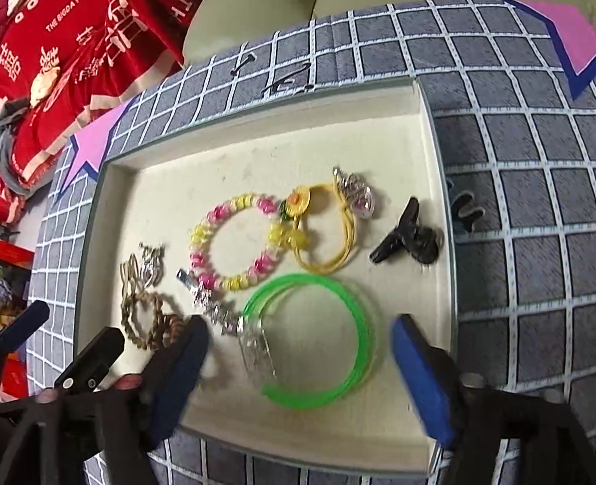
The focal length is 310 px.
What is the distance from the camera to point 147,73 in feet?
2.134

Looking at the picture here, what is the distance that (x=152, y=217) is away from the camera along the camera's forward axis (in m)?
0.247

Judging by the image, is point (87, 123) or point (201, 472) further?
point (87, 123)

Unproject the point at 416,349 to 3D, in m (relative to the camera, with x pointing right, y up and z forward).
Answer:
(0.038, -0.034, 0.089)

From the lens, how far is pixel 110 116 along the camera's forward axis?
0.357 m

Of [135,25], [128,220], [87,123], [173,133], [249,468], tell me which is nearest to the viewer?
[249,468]

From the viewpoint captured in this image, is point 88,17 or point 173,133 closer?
point 173,133

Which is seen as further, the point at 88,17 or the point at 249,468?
the point at 88,17

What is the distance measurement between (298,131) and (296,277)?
0.106 m

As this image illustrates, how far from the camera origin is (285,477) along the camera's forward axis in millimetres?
154

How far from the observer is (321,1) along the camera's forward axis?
40.1 cm

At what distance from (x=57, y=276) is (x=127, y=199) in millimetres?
177

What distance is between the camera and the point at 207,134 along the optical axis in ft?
0.721

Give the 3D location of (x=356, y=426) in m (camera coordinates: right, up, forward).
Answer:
(0.033, -0.103, 0.149)

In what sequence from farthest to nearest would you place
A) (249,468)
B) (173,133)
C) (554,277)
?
(173,133), (249,468), (554,277)

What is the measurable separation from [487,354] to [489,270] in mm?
46

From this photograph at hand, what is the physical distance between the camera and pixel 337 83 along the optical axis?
211 mm

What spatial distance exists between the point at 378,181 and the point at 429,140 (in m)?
0.041

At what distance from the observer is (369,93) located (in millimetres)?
167

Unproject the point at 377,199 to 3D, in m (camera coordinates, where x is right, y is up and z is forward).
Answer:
(0.047, 0.025, 0.176)

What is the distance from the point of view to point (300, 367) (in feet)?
0.550

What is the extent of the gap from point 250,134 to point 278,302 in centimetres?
12.4

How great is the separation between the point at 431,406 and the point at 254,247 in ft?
0.488
